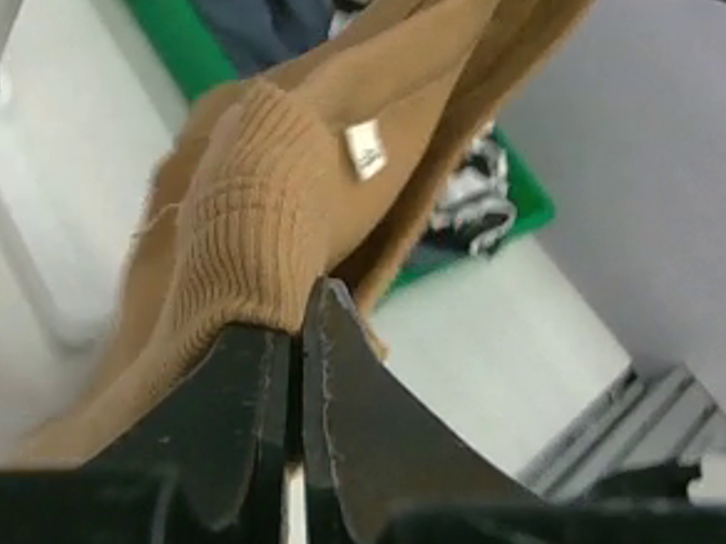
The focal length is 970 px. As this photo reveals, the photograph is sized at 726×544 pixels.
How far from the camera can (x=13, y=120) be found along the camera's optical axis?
62.0cm

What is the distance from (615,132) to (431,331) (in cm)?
25.7

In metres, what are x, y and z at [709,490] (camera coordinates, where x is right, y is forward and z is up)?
(0.188, 0.555, -0.118)

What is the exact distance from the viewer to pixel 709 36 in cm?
76.8

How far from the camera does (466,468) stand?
8.3 cm

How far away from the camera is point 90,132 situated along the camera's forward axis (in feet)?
2.145

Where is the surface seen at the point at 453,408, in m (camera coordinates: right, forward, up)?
(0.064, 0.712, -0.096)

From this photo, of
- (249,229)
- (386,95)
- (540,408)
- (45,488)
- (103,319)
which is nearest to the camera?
(45,488)

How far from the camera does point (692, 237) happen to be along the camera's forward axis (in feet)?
2.757

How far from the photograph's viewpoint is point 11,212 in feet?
1.858

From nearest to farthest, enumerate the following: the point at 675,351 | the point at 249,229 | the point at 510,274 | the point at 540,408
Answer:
the point at 249,229 < the point at 540,408 < the point at 510,274 < the point at 675,351

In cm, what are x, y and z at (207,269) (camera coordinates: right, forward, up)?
(-2.3, 14.0, 0.0)

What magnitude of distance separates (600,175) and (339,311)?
0.773 meters

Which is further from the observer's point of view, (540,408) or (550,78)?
(550,78)

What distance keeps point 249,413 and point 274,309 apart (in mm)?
35

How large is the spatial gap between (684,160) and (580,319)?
159 mm

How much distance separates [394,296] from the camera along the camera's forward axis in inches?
29.02

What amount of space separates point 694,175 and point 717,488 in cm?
34.2

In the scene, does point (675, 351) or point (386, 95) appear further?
point (675, 351)

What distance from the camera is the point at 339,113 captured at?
25.0 centimetres

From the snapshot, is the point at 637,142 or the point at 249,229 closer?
the point at 249,229

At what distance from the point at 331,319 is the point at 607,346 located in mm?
755

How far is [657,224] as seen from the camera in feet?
2.805
